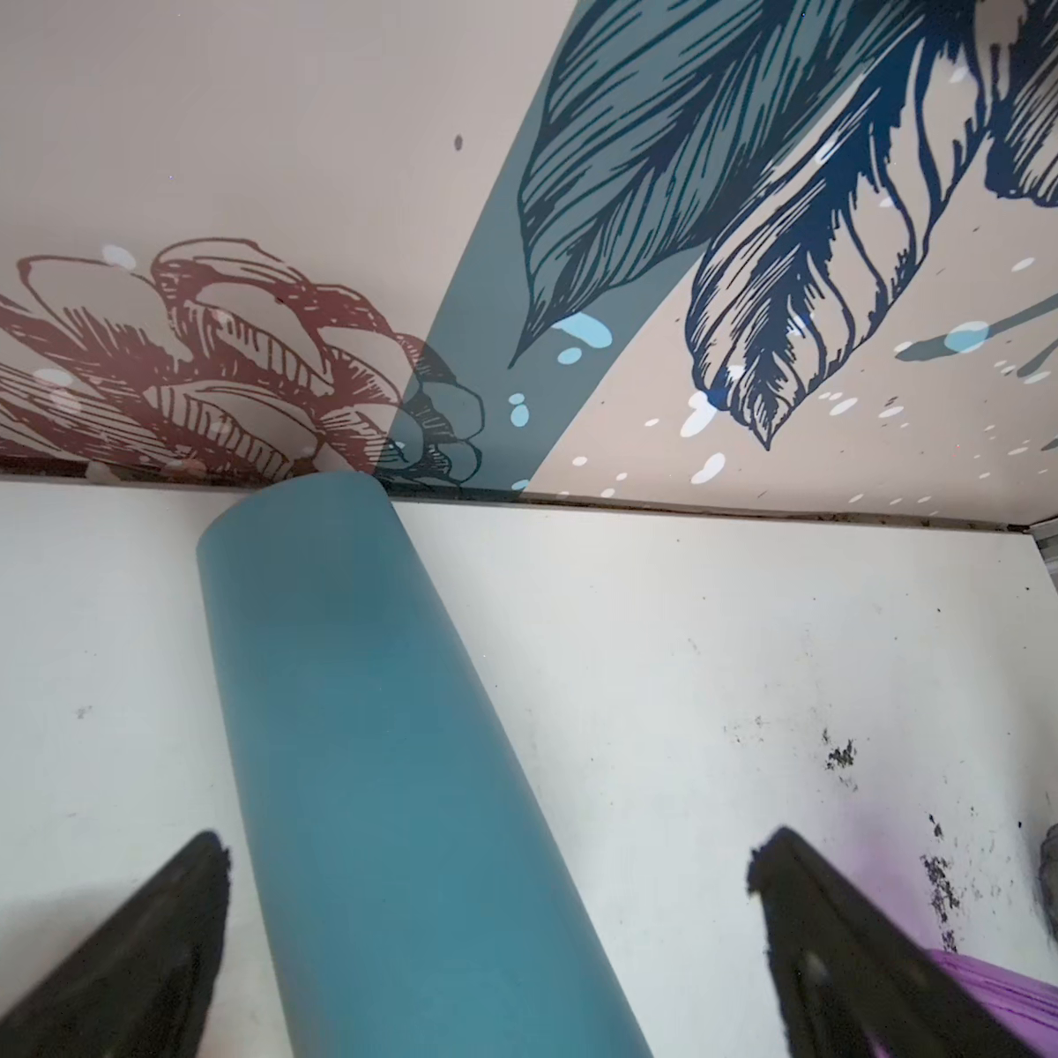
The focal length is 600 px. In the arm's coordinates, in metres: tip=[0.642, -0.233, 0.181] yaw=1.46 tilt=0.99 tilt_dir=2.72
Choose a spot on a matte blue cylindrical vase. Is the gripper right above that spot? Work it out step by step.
Matte blue cylindrical vase: at (433, 938)
Going straight down, the gripper lands at: (367, 848)
Error right in the image ≈ 0.016 m
Error up in the image ≈ -0.018 m
Image right, in the arm's axes = (cos(yaw), sin(yaw)) = (cos(1.46), sin(1.46)) = (0.111, 0.994)
Image up, in the arm's axes = (-sin(yaw), cos(yaw)) = (-0.994, 0.111)
Move = error right × image right + error up × image up = 0.016 × (0.111, 0.994) + (-0.018) × (-0.994, 0.111) = (0.020, 0.014) m
Goal = tip + move = (0.642, -0.233) + (0.020, 0.014) = (0.662, -0.219) m
Length of the move = √(0.020² + 0.014²) = 0.024 m
Lined up (within 0.02 m)? 0.024 ≥ 0.02, so no
